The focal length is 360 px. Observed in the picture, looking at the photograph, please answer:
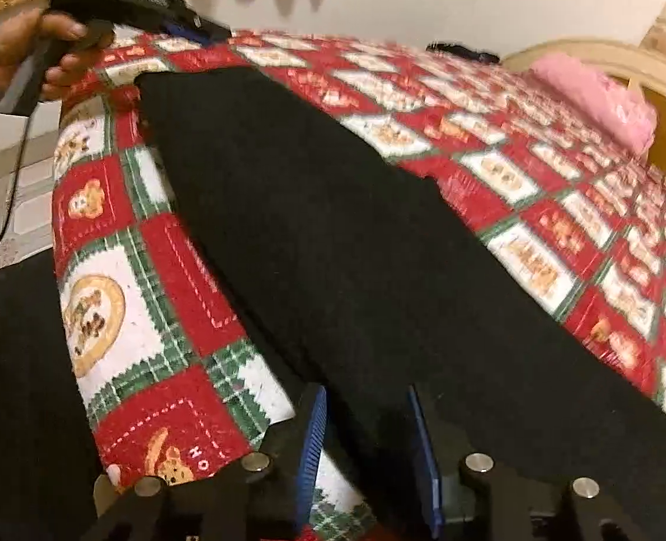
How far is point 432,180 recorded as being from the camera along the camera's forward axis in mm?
249

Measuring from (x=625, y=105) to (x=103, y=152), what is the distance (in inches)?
62.40

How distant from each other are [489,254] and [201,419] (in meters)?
0.18

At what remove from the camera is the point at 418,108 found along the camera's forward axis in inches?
16.85

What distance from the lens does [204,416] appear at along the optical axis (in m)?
0.13

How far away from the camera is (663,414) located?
0.14m

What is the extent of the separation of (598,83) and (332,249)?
4.955ft

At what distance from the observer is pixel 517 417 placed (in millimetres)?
139

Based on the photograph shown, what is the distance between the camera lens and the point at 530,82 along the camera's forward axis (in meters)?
1.17

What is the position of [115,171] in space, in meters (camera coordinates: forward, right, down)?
(0.214, -0.153, -0.071)

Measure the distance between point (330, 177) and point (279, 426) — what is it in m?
0.17

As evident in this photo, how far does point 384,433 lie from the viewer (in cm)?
12.4

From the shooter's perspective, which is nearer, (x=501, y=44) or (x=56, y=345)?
(x=56, y=345)

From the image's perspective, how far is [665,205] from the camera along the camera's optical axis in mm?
695

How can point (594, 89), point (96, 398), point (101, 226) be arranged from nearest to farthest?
point (96, 398)
point (101, 226)
point (594, 89)

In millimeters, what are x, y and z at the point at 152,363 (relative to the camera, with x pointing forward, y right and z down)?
(136, -77, 38)

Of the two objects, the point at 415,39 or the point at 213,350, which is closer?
the point at 213,350

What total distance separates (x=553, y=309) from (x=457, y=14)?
2185mm

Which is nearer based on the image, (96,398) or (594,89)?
(96,398)

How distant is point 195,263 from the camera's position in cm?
17.5

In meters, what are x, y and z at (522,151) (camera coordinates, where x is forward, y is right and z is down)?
(0.422, 0.251, -0.166)

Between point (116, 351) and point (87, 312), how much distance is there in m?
0.03

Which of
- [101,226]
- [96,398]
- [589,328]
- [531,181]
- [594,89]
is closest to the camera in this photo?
[96,398]
